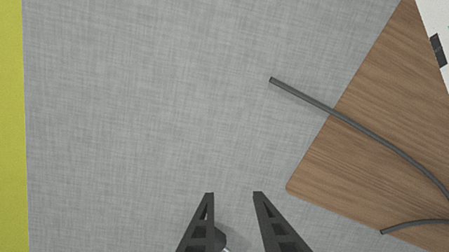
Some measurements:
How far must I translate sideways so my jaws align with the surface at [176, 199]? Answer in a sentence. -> The lateral offset of the surface at [176, 199] from the gripper fingertips is 5.1 cm left.
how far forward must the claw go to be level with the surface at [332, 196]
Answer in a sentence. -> The along-axis distance from the fingertips to the surface at [332, 196] works out to 10.0 cm.
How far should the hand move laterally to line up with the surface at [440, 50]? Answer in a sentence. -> Laterally, the surface at [440, 50] lies away from the gripper tips by 19.6 cm right.
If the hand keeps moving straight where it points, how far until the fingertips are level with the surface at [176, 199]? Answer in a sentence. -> Moving straight along its axis, the tool tip reaches the level of the surface at [176, 199] after 10.3 cm.
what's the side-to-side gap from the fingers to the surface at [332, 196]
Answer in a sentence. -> The lateral offset of the surface at [332, 196] from the gripper fingertips is 11.9 cm right.
